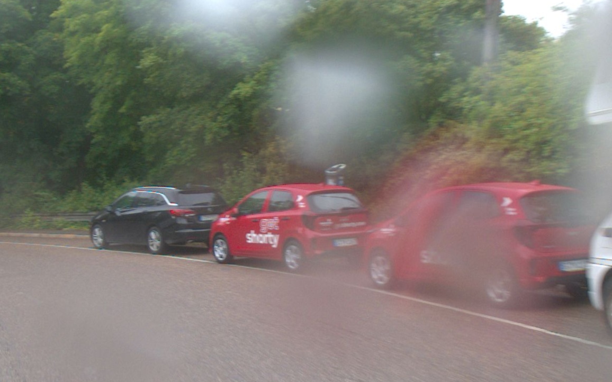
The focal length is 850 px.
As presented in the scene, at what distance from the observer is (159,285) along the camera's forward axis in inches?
532

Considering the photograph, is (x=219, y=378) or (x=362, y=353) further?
(x=362, y=353)

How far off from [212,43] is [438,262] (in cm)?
1398

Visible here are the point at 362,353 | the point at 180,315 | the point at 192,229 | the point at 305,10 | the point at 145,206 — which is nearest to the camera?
the point at 362,353

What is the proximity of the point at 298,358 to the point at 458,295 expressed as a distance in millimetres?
4236

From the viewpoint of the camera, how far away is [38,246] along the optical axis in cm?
2191

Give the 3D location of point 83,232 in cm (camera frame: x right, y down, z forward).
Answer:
(-689, 121, 2621)

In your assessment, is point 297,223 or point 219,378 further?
point 297,223

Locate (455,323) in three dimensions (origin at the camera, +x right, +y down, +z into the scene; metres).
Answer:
(1.63, 1.38, 9.41)

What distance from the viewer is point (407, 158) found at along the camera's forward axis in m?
19.4

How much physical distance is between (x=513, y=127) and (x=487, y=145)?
57 centimetres

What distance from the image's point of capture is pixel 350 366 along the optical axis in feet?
24.9

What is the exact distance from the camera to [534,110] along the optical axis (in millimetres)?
14727

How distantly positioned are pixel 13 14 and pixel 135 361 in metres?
24.8

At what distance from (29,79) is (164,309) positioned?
85.2 feet

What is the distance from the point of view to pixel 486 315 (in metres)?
10.1

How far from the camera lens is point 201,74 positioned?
2862 centimetres

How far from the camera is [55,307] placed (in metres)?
11.6

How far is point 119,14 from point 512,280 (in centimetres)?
1945

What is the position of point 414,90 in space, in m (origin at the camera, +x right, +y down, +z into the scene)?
(2.50, -2.22, 19.91)

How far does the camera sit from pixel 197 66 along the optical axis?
27.9 meters

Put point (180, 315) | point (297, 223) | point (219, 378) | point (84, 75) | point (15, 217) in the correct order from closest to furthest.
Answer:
1. point (219, 378)
2. point (180, 315)
3. point (297, 223)
4. point (84, 75)
5. point (15, 217)

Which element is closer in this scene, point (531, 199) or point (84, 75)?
point (531, 199)
